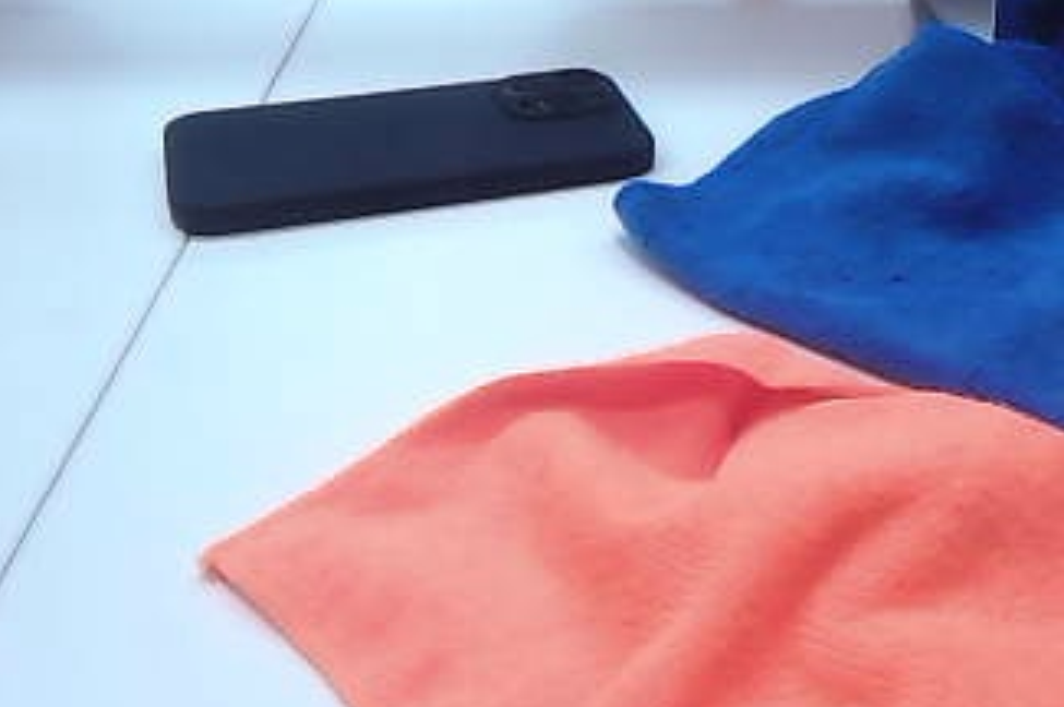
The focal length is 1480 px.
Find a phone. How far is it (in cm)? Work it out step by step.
Location: (247, 168)
Opposite edges: (168, 178), (639, 119)
Size in pixels = √((639 − 168)² + (178 − 119)²) = 475 px
True size ≈ 16.0 cm
Distance from the camera = focal length × true size ÷ size in pixels = 1480 × 16.0 ÷ 475 = 49.9 cm
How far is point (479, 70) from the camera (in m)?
0.60
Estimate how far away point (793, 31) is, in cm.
64.0
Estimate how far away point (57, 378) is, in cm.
40.6
